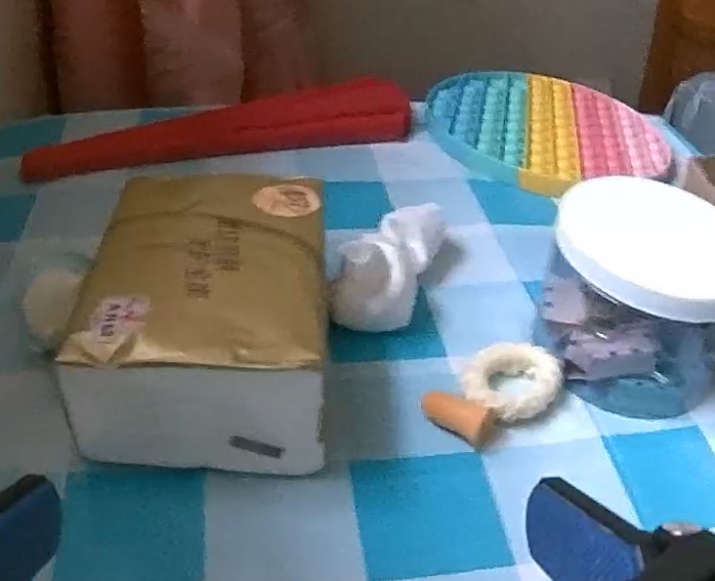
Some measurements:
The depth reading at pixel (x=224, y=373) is 9 inches.
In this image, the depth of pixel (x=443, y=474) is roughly 11 inches.
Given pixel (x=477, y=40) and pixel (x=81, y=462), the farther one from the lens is pixel (x=477, y=40).
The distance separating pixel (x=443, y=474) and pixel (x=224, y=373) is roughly 4 inches.
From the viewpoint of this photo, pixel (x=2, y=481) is 10 inches away.
